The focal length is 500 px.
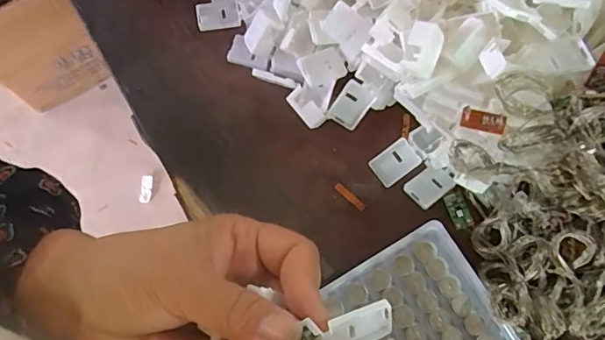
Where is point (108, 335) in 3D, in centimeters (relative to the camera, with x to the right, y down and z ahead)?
(-8.6, 7.3, 22.1)

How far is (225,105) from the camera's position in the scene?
320mm

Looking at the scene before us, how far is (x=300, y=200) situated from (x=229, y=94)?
0.276 feet

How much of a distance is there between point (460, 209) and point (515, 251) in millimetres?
37

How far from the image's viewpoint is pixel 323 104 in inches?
12.00

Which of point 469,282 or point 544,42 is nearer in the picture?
point 544,42

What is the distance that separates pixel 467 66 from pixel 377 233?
0.358ft

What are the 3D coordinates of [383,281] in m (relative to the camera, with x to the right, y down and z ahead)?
(0.045, 0.062, 0.278)

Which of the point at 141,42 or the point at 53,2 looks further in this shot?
the point at 53,2

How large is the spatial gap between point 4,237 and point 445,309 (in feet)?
0.745

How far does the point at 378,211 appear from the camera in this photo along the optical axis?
0.995 feet

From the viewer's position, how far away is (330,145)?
12.30 inches

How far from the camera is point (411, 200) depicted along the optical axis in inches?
11.81

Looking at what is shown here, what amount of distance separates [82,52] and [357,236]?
851 millimetres

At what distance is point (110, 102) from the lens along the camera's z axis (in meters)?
1.093

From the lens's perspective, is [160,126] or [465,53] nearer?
[465,53]

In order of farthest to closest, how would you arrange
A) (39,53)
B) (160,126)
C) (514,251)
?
(39,53)
(160,126)
(514,251)

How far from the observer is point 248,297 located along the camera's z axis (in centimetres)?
20.4

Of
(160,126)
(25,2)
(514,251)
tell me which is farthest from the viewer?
(25,2)

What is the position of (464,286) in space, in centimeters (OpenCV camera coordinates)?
(9.3, 6.7, 28.5)

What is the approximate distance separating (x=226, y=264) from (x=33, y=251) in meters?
0.091

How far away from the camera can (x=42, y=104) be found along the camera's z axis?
1079 millimetres

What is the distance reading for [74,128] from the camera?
112.6cm
